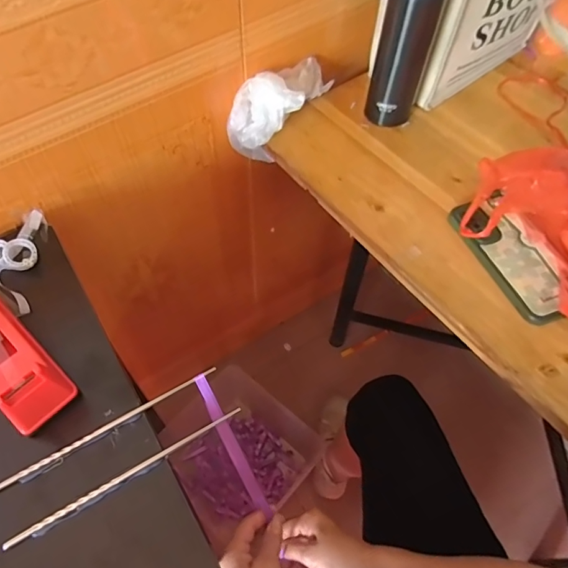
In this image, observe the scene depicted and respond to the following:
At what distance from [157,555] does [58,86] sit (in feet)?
1.567

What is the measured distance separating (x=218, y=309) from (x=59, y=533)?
74.2cm

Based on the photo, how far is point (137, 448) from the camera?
0.385 m

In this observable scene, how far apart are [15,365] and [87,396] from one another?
82 mm

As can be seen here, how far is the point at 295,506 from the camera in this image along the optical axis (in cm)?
108.2

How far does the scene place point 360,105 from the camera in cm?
68.5

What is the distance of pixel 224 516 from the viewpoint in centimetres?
101.6

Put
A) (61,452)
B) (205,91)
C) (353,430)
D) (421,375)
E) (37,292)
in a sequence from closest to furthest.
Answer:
(61,452), (37,292), (205,91), (353,430), (421,375)

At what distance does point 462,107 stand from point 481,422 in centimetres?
78.2

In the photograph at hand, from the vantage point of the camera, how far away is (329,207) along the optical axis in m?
0.590

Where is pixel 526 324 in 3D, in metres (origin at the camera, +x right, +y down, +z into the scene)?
(0.247, 0.044, 0.493)

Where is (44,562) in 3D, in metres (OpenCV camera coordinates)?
(-0.195, 0.227, 0.332)

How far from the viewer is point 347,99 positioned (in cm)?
69.8

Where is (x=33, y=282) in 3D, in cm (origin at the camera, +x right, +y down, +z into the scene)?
(-29.0, -0.2, 49.0)

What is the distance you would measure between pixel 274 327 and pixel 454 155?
804mm

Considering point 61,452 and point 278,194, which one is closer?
point 61,452

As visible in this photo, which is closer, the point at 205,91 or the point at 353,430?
the point at 205,91

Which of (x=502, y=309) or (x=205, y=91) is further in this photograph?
(x=205, y=91)

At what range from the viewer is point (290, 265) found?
1064 millimetres

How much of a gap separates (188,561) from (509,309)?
400mm

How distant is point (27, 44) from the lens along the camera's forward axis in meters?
0.433

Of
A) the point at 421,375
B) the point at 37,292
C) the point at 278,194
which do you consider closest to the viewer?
the point at 37,292

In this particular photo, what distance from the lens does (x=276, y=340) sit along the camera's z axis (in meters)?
1.308
